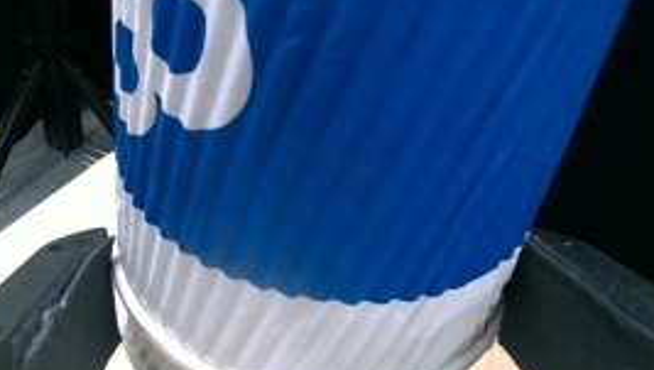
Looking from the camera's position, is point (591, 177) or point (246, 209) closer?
point (246, 209)

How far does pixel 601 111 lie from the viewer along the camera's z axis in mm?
1173

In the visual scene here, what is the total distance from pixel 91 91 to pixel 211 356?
1.503 m

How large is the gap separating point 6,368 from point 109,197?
0.470 m

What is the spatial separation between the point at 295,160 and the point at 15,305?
1.73 inches

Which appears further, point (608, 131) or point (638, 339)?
point (608, 131)

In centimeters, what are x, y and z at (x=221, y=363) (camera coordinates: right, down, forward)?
(-1.5, 2.6, 7.3)

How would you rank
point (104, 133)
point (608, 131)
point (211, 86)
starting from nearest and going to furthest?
point (211, 86), point (608, 131), point (104, 133)

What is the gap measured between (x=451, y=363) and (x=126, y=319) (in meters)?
0.053

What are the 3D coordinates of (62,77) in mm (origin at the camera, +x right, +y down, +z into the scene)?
(-723, -297, 1396)

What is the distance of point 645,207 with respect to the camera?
1257 millimetres

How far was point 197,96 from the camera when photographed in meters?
0.054

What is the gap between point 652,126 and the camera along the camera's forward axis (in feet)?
3.785

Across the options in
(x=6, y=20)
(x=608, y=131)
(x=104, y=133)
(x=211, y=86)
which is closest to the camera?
(x=211, y=86)

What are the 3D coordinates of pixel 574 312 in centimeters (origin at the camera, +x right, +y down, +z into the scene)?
(3.5, 1.9, 8.0)

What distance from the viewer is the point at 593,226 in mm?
1326

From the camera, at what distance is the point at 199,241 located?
0.209 feet

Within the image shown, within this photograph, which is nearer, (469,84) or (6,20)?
(469,84)

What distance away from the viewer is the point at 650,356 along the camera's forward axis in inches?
2.68

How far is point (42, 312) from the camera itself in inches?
2.64

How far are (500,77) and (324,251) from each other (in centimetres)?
2.6

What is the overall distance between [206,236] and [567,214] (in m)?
1.397

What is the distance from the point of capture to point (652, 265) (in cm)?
133.5
